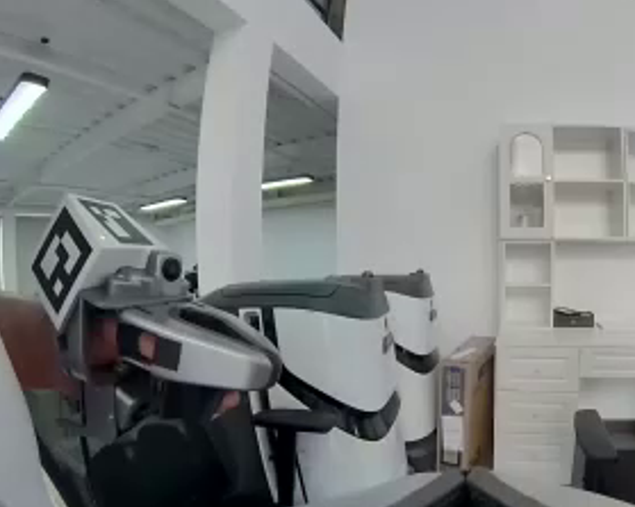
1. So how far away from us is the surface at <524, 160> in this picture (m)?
1.62
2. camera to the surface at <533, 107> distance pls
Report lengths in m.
1.70
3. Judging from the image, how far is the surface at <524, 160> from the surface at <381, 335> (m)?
1.31
